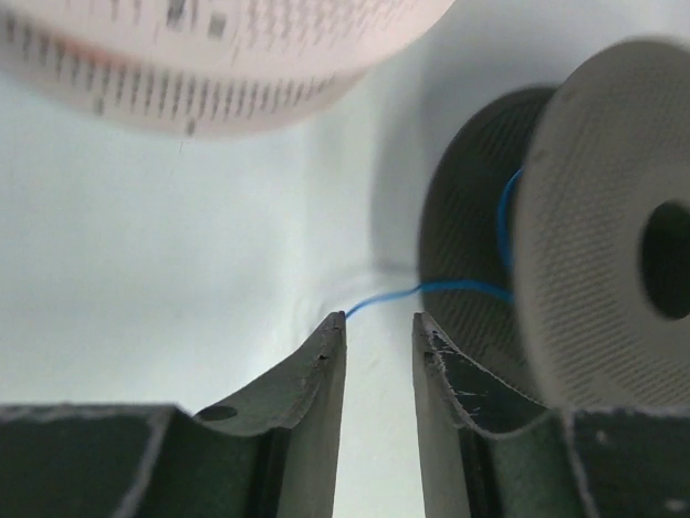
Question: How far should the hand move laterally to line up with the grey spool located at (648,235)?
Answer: Right: 12.5 centimeters.

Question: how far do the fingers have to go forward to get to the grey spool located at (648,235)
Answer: 7.1 centimeters.

